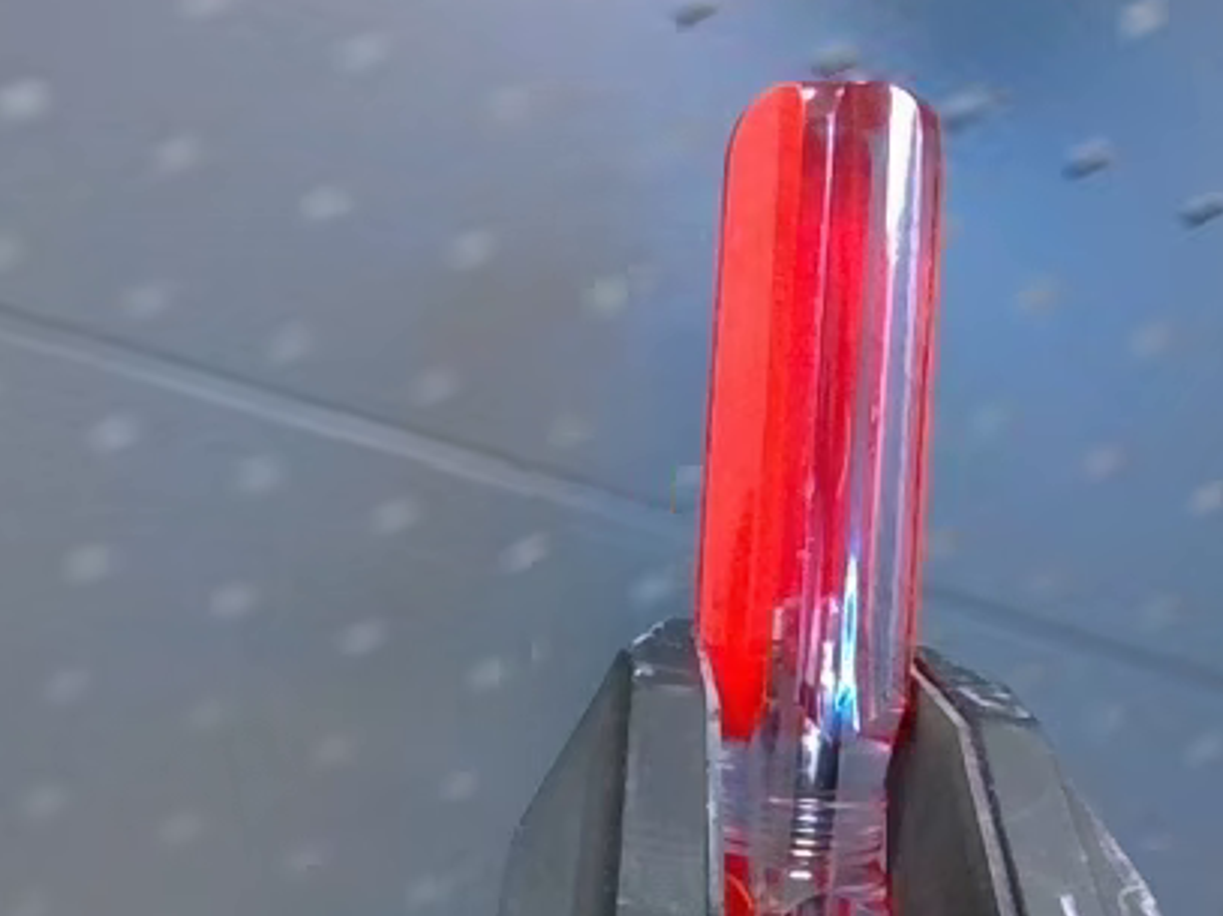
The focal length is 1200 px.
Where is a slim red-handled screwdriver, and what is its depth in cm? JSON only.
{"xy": [818, 491], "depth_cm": 11.4}
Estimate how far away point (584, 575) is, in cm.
21.5
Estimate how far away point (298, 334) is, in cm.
20.2
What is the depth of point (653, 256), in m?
0.206
